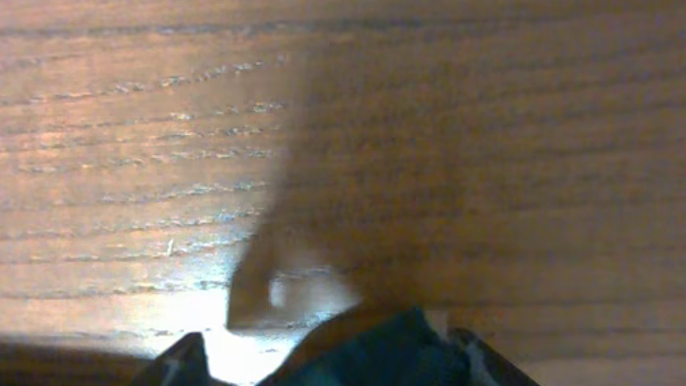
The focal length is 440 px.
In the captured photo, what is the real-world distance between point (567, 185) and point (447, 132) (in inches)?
1.06

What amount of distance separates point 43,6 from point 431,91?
91 mm

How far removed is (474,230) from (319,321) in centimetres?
4.1

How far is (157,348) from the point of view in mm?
108

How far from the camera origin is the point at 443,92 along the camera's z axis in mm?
92

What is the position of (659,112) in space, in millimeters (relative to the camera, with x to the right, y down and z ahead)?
(62, -16, 88)

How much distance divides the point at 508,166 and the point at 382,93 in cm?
3.0

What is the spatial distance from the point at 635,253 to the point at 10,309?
15.2cm

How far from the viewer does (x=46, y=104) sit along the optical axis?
10.2cm

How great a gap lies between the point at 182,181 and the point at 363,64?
49 millimetres

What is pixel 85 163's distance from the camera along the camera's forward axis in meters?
0.10

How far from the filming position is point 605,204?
0.300ft

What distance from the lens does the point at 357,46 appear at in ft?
0.30

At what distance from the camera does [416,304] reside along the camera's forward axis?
99 millimetres

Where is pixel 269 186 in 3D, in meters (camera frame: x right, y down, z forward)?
(-0.017, -0.001, 0.099)

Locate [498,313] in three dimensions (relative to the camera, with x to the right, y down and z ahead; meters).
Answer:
(0.034, 0.027, 0.097)

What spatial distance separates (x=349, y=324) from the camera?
0.10m

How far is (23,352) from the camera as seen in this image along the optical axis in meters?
0.11
